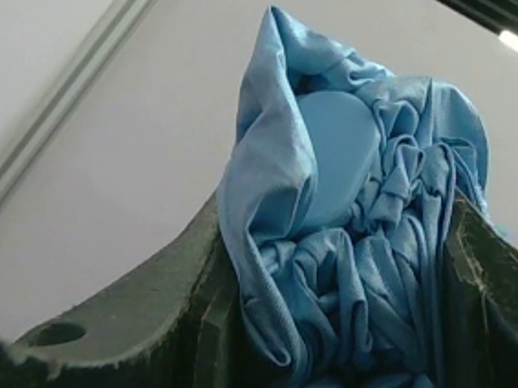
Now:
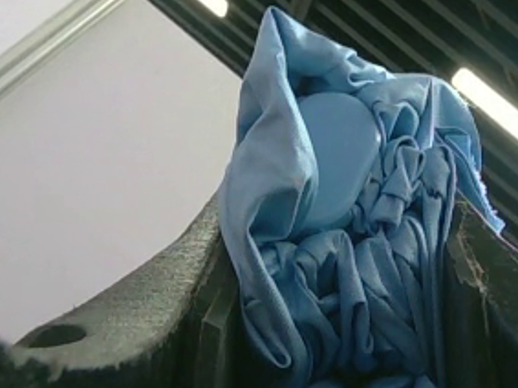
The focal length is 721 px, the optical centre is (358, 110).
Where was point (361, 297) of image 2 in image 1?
moved
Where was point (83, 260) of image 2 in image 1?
hidden
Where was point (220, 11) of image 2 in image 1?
out of view
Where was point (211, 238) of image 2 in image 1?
on the gripper
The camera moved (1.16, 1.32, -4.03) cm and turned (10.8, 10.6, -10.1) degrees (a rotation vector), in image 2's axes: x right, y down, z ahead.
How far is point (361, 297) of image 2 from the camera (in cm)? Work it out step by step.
In image 1: it moved, so can't triangulate
Estimated depth: about 9.1 cm
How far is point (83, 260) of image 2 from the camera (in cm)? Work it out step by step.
In image 1: hidden, so can't triangulate
Estimated depth: about 81.3 cm
